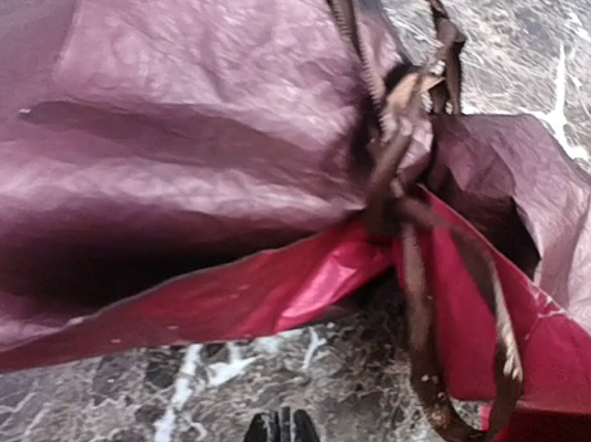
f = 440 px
Query: Depth to the spot at pixel (251, 365), please. Tell me briefly.
Result: It's roughly 172 millimetres from the lens.
Query: Guess how far the spot at pixel (28, 65) is from the lens. Tell me briefly.
Result: That's 137 millimetres.
Query: How much distance separates the camera from the spot at pixel (159, 80)? Tell me briefly.
Result: I'd estimate 113 millimetres.
Query: Tell me the distance from the camera to the spot at pixel (353, 378). Tell me briefly.
Result: Depth: 170 millimetres.
Query: In this picture, how far from the camera is the spot at pixel (399, 76)? Tell me briefly.
Result: Roughly 126 millimetres from the viewpoint.
Query: Camera-to-spot at pixel (123, 245) range? Tell me briefly.
Result: Around 100 millimetres.
